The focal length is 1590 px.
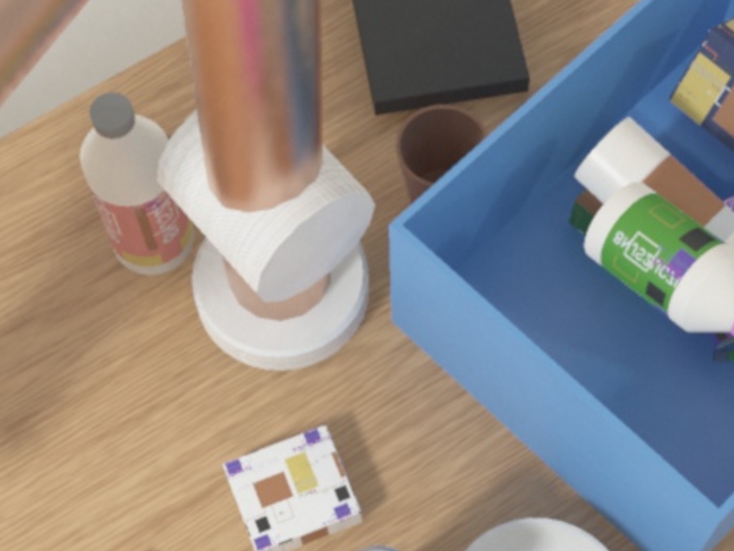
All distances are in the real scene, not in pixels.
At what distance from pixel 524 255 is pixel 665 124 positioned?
0.171m

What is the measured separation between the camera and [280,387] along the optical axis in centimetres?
123.3

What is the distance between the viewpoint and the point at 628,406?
3.989 ft

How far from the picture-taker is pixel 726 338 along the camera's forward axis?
118.3cm

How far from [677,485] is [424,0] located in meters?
0.520

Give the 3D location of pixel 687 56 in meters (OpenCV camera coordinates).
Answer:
(0.272, -0.186, 1.343)

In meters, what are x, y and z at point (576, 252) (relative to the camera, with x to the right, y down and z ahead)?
(0.168, -0.018, 1.272)

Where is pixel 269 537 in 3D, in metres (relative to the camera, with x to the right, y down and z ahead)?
(-0.071, 0.191, 1.154)

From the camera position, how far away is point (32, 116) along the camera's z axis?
2.254 m

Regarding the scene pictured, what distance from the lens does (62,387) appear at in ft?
4.058

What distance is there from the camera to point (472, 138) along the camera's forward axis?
1.250 m

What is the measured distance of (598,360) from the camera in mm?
1232

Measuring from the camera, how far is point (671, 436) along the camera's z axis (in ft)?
3.953

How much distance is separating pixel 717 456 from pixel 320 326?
318mm

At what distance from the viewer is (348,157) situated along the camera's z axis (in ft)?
4.318
